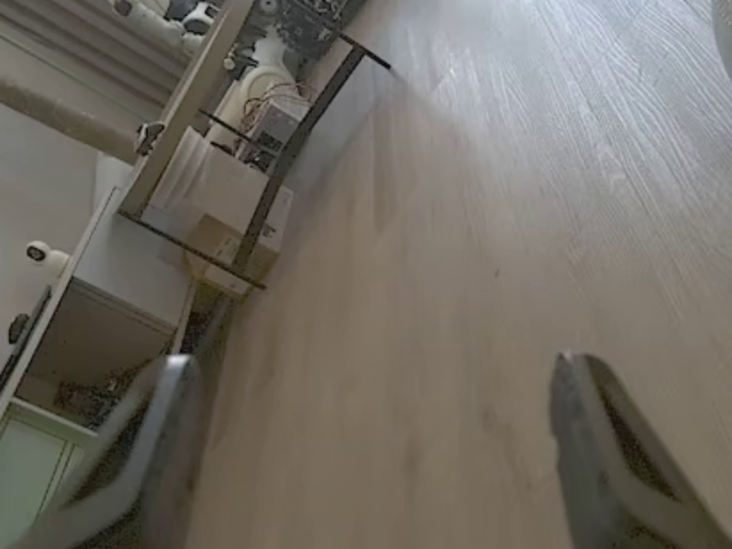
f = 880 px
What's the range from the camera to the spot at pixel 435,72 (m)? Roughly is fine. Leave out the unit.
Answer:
2.0
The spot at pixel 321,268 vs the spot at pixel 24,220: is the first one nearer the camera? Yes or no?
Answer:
yes
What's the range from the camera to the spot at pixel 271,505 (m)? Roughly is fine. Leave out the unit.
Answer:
1.7
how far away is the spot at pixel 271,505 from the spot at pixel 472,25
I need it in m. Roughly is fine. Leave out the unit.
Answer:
1.1
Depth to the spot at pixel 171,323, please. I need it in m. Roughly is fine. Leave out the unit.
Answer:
2.4
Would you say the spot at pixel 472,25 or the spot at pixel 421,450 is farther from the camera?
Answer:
spot at pixel 472,25
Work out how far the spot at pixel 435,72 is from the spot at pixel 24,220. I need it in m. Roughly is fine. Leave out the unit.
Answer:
1.6
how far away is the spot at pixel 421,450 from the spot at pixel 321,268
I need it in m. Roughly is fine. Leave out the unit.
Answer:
0.9
